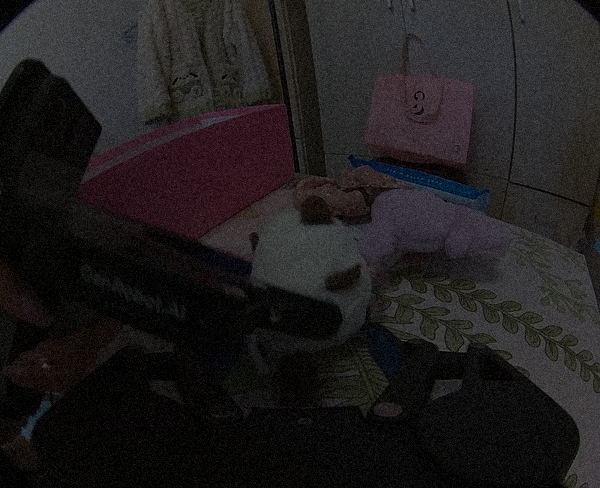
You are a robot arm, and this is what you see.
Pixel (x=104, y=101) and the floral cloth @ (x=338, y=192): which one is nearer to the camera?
floral cloth @ (x=338, y=192)
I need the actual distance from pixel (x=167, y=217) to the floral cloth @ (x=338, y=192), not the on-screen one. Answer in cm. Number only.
16.1
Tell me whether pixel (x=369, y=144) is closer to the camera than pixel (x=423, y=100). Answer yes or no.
no
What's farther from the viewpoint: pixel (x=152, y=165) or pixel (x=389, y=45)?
pixel (x=389, y=45)
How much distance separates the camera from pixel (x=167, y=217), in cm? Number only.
24.3
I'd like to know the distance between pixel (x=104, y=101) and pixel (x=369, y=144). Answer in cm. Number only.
137.6
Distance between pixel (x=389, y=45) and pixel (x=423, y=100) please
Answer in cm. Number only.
24.0
